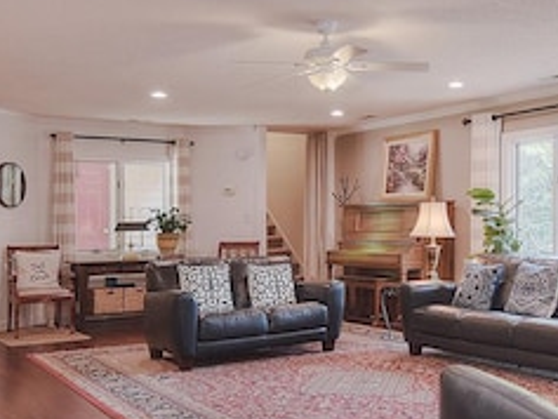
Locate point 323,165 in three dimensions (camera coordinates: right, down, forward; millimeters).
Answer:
(617, -564, 9865)

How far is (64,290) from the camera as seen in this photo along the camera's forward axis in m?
8.07

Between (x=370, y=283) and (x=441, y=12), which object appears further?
(x=370, y=283)

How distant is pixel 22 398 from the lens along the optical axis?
4.98 m

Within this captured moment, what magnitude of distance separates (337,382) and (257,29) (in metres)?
2.37

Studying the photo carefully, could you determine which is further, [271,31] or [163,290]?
[163,290]

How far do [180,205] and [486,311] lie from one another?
15.9 ft

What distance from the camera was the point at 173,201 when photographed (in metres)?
9.58

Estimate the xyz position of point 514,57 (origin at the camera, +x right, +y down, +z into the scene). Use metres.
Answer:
(1.77, -1.14, 5.48)

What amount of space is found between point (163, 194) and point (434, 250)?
149 inches

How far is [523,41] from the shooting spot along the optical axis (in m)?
4.99

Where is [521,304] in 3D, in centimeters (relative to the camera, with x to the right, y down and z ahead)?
(183, 72, 546)

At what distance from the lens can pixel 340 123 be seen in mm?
9252

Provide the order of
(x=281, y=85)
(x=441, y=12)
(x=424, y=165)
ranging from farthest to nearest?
(x=424, y=165) → (x=281, y=85) → (x=441, y=12)

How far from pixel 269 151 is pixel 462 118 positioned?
4.12 metres

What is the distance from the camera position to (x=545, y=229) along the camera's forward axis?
22.0 ft

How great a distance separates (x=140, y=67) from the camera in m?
6.08

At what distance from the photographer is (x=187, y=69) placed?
614cm

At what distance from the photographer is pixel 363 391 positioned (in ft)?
15.6

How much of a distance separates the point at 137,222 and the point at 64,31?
4604 millimetres

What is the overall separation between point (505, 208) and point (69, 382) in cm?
414

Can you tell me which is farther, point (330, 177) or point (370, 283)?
point (330, 177)

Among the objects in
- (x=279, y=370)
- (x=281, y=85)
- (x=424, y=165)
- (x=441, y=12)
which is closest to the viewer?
(x=441, y=12)
